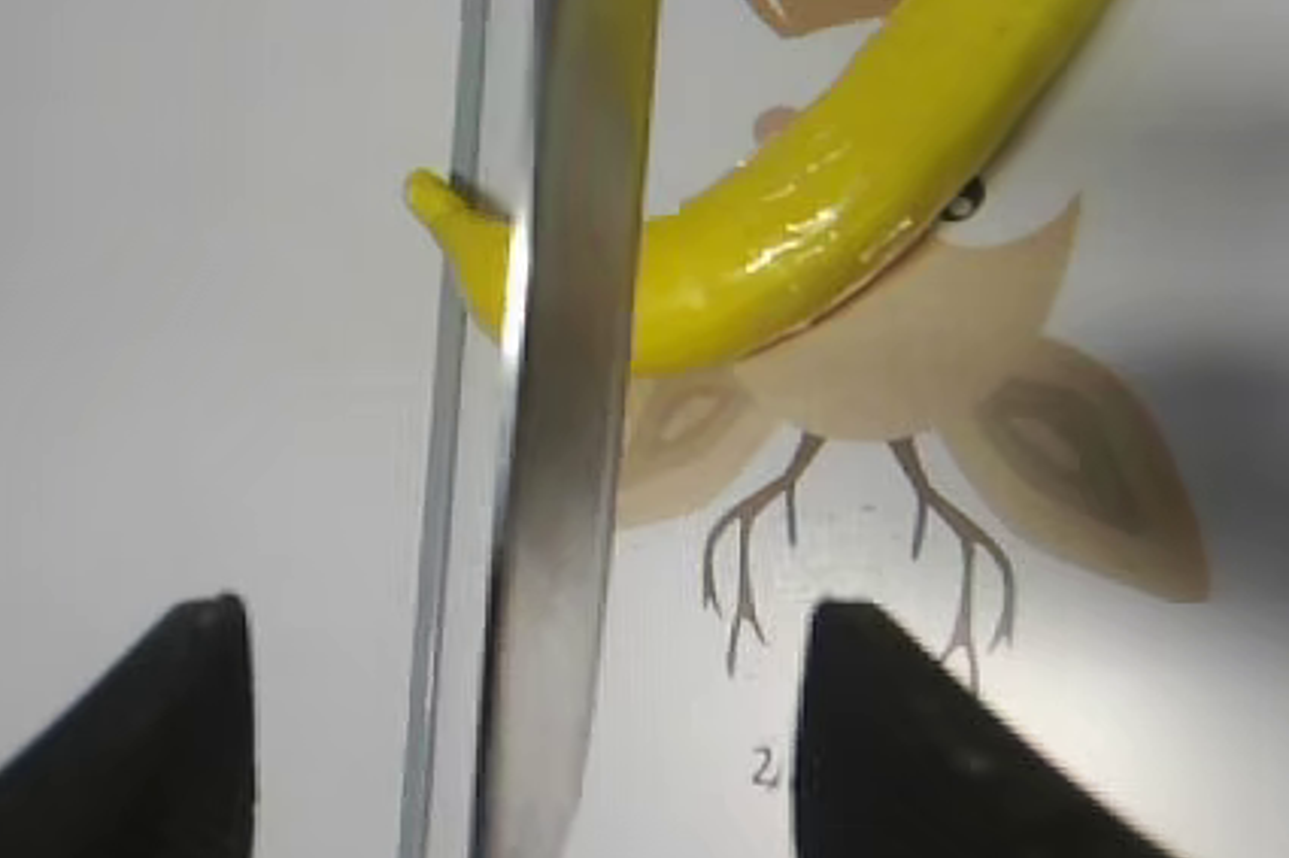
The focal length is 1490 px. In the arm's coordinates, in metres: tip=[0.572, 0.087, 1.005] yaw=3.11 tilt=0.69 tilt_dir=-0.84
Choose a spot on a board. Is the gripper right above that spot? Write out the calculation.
Board: at (1214, 668)
Where the gripper would land: (1025, 588)
Error right in the picture: about 0.033 m
Error up in the picture: about -0.014 m
Picture right, in the arm's axes = (cos(yaw), sin(yaw)) = (cos(3.11), sin(3.11)) = (-1.000, 0.032)
Picture up, in the arm's axes = (-sin(yaw), cos(yaw)) = (-0.032, -1.000)
Move = error right * picture right + error up * picture up = 0.033 * (-1.000, 0.032) + (-0.014) * (-0.032, -1.000) = (-0.033, 0.015) m
Goal = tip + move = (0.572, 0.087) + (-0.033, 0.015) = (0.539, 0.102) m
Length of the move = sqrt((-0.033)^2 + 0.015^2) = 0.036 m
Lined up (within 0.02 m)? 0.036 >= 0.02, so no
